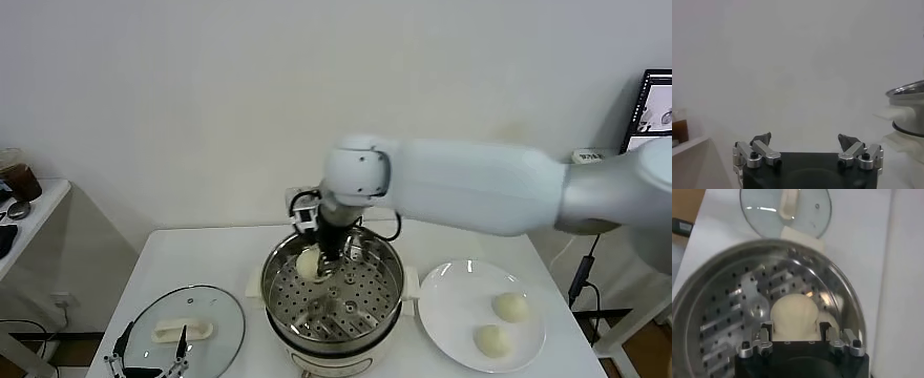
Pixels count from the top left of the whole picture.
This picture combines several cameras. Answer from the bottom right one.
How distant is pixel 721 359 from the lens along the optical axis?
278 mm

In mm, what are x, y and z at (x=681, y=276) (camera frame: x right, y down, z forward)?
(-297, -16, 409)

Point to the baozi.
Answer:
[794,312]

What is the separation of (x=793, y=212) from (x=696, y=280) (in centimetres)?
32.7

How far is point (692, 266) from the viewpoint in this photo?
16.56 inches

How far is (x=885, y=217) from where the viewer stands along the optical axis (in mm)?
614

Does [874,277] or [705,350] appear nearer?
[705,350]

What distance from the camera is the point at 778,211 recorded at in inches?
19.87

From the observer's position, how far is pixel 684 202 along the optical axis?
1101 mm

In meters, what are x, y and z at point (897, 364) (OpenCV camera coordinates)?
(0.272, 0.221, 0.471)

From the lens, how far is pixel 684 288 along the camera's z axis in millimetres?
215

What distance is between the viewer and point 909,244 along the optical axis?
20.62 inches

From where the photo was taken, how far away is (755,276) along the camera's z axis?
31.4cm

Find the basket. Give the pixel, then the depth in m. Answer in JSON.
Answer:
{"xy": [689, 307], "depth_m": 0.262}

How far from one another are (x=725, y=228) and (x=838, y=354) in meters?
0.446

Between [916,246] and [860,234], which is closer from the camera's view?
[916,246]

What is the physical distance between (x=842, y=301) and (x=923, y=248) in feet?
1.106

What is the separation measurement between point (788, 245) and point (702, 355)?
0.231 meters
